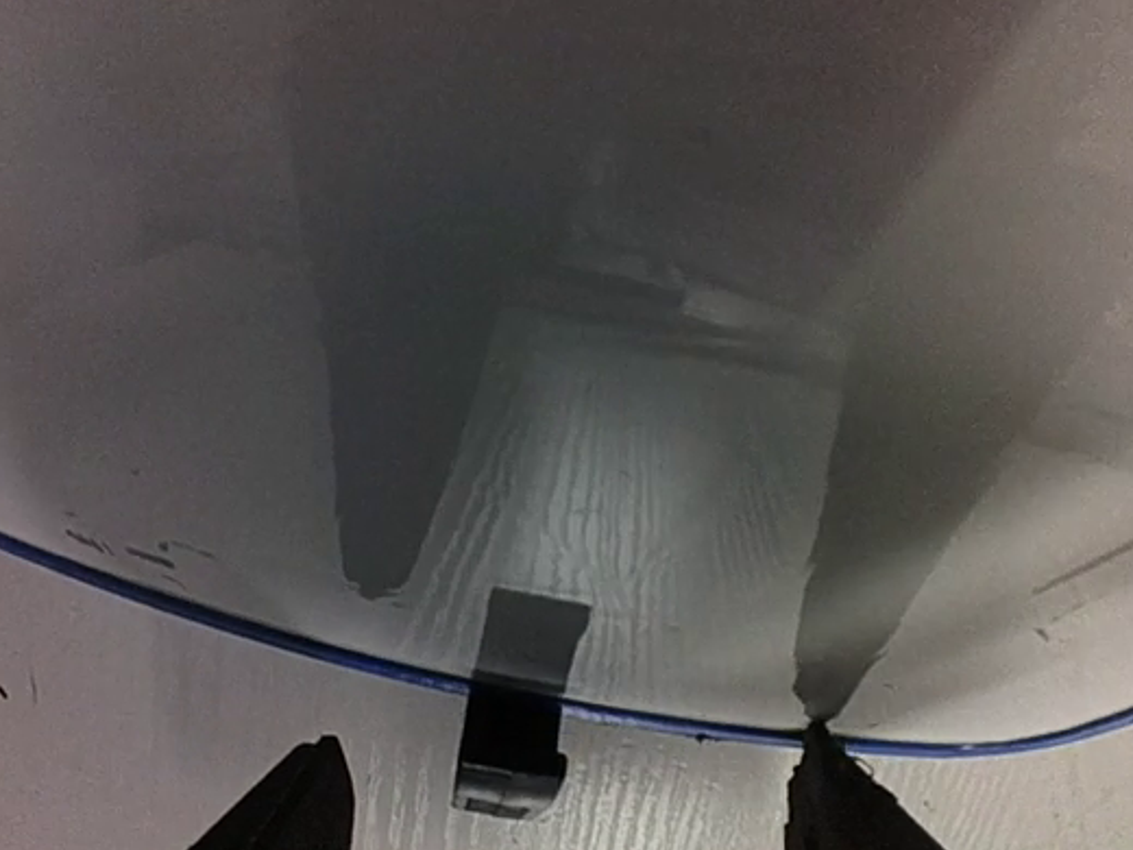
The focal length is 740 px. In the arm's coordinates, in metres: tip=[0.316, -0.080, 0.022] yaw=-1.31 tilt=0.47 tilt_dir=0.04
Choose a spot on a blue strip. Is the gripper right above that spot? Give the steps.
Blue strip: at (125, 589)
Going straight down, the gripper lands at: (564, 725)
Gap right in the image ≈ -0.078 m
Gap up in the image ≈ 0.019 m
Image right, in the arm's axes = (cos(yaw), sin(yaw)) = (cos(-1.31), sin(-1.31)) = (0.258, -0.966)
Image up, in the arm's axes = (-sin(yaw), cos(yaw)) = (0.966, 0.258)
Move = gap right × image right + gap up × image up = -0.078 × (0.258, -0.966) + 0.019 × (0.966, 0.258) = (-0.002, 0.080) m
Target = tip + move = (0.316, -0.080) + (-0.002, 0.080) = (0.314, 0.000) m
Length of the move = √((-0.002)² + 0.080²) = 0.080 m
Lined up (within 0.02 m)? 0.080 ≥ 0.02, so no
